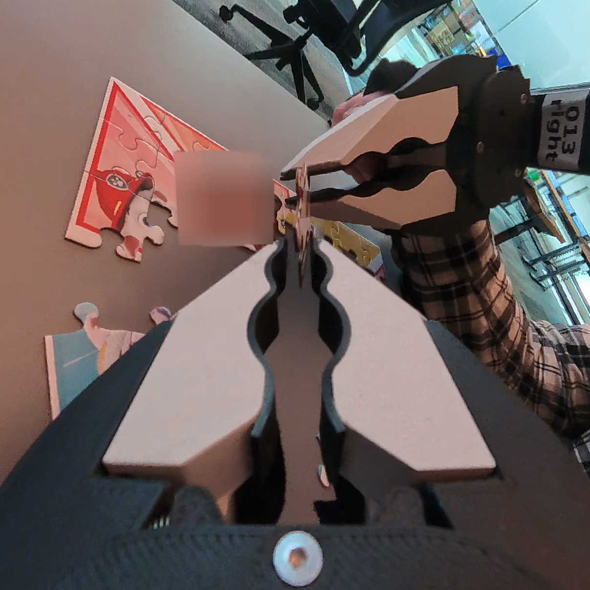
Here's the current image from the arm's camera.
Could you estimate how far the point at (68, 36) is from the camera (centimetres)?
Approx. 21.5cm.
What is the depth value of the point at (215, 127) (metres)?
Approx. 0.277m.
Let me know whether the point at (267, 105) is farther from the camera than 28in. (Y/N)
N.
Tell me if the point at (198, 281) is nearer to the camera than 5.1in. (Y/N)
N.
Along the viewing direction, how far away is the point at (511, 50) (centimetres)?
Approx. 208.9cm.
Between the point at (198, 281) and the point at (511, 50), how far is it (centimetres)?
Approx. 260.6cm.
